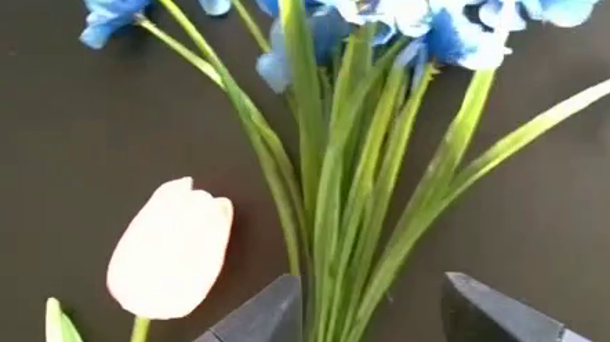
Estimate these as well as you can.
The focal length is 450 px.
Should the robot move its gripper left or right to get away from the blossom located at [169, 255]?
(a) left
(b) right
(b)
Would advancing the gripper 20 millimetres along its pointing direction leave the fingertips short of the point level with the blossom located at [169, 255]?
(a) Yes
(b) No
(a)
